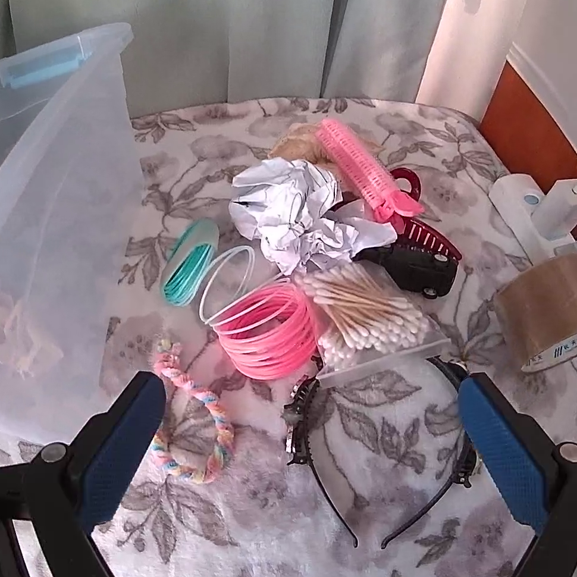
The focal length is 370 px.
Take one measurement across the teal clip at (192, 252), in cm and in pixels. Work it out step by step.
Real size ≈ 6.5 cm
Endpoints: (168, 304), (209, 219)
Size in the image = sqrt((209 - 168)^2 + (304 - 219)^2) = 94 px
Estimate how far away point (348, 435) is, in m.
0.213
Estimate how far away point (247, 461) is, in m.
0.200
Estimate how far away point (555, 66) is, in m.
0.261
